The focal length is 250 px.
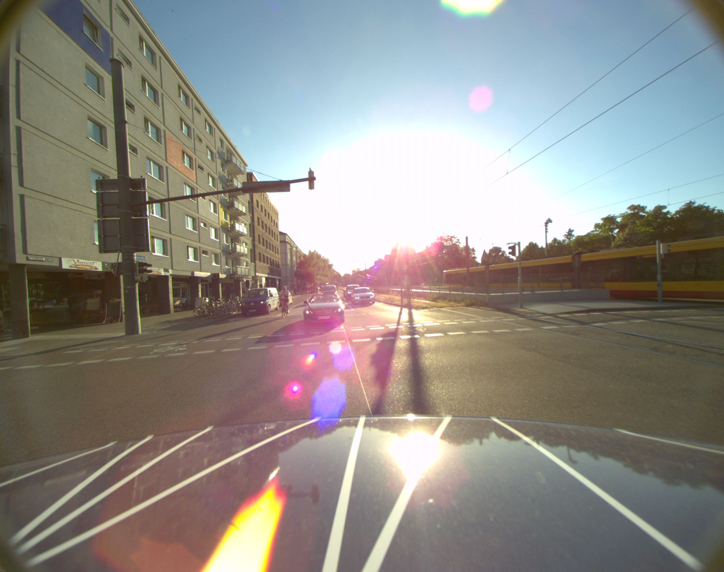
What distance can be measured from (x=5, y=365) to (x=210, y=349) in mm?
5681

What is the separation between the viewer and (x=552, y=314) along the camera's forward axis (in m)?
11.0

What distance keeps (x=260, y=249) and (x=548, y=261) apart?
41.1m

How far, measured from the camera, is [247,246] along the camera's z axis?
3763cm

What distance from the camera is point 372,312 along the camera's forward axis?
15806mm

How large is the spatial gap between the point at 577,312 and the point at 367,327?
8950 mm

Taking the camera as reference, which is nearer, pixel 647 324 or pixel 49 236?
pixel 647 324

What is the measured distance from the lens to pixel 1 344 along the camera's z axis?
10.2m

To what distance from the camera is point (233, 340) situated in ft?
30.4

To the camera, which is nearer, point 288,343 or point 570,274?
point 288,343

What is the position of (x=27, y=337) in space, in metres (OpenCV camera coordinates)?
(-14.03, 2.03, 10.63)

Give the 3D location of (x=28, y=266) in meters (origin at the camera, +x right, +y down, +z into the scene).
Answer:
(-14.03, -0.95, 10.66)

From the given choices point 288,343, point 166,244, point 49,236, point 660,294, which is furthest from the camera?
point 166,244

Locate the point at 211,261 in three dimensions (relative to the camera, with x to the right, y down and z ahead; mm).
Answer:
(-15757, -2819, 26305)

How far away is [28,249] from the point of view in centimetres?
1065

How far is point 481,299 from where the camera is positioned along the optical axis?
51.6 feet

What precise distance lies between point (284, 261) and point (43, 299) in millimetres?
56941

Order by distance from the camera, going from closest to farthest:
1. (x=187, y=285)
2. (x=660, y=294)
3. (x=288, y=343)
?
(x=288, y=343) → (x=660, y=294) → (x=187, y=285)

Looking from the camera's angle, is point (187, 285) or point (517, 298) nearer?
point (517, 298)

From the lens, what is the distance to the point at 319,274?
73.4 metres

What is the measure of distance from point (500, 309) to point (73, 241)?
21.9 m

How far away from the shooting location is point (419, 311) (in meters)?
14.9

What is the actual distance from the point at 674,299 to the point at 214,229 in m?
36.6
